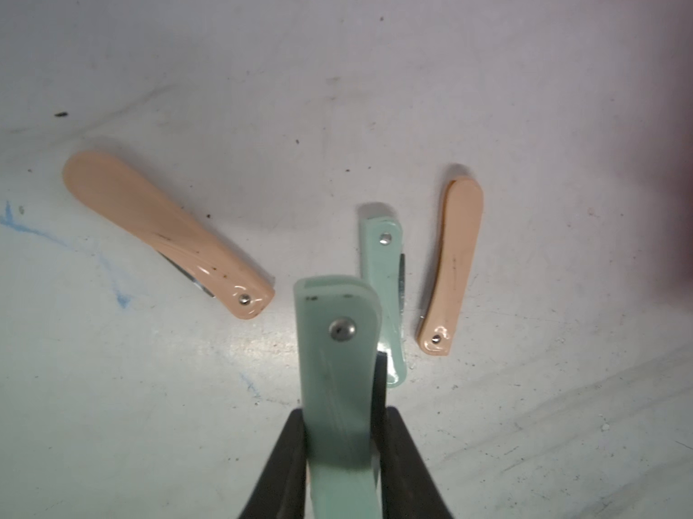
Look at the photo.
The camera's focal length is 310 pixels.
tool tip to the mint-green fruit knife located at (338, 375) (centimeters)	2.8
